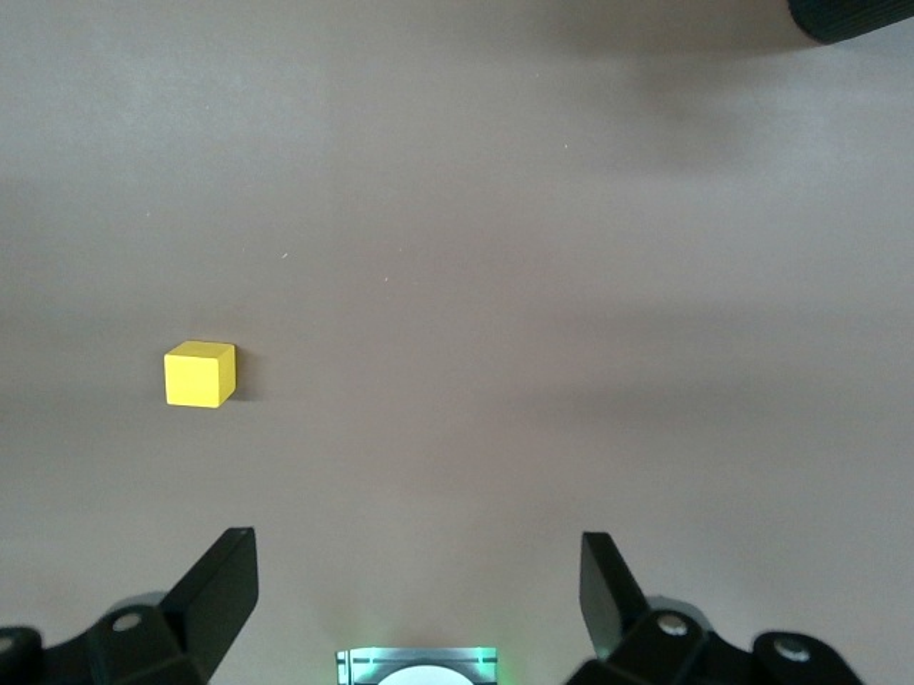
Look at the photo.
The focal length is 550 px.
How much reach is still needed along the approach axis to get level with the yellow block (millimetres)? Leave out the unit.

347

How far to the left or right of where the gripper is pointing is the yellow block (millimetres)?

228 left

